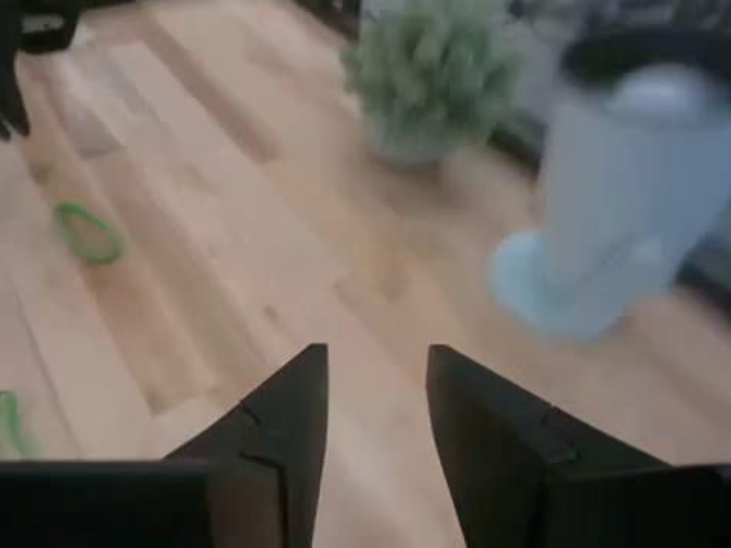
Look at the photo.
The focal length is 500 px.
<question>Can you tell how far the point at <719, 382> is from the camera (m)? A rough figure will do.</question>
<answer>roughly 0.38 meters</answer>
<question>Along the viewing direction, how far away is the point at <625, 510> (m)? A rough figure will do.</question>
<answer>roughly 0.05 meters</answer>
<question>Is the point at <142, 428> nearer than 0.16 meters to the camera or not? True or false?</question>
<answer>false</answer>
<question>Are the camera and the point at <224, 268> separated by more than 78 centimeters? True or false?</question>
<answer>false</answer>
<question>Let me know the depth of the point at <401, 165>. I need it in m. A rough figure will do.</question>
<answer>roughly 0.48 meters</answer>
